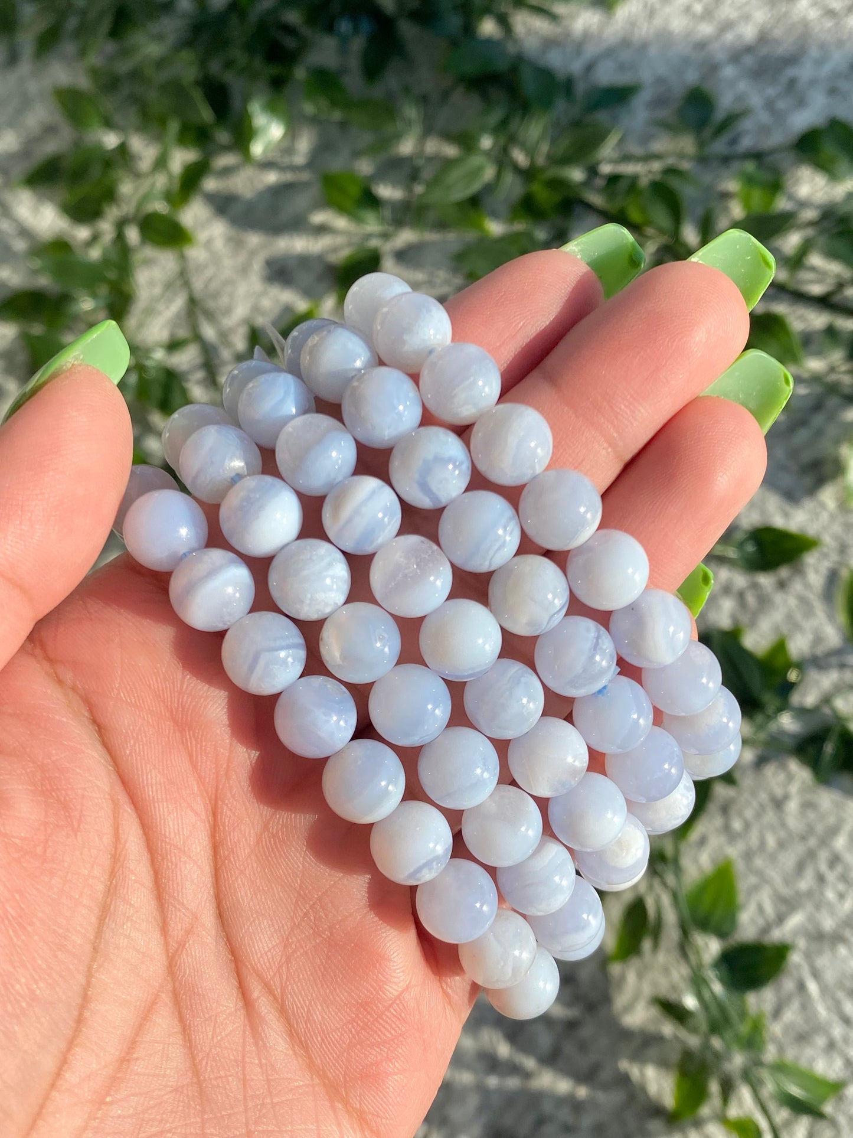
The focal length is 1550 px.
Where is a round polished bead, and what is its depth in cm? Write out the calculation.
Pixel: (315, 717)
Endpoints: (288, 749), (342, 684)
Size in pixels = sqrt((342 - 288)**2 + (749 - 684)**2) = 85 px
True size ~ 1.0 cm
Depth = focal length * true size / size in pixels = 1550 * 1.0 / 85 = 18.2 cm
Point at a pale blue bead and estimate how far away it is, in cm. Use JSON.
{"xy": [363, 781], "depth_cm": 18.2}
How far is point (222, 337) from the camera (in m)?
0.264
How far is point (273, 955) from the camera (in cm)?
18.4
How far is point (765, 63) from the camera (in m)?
0.272
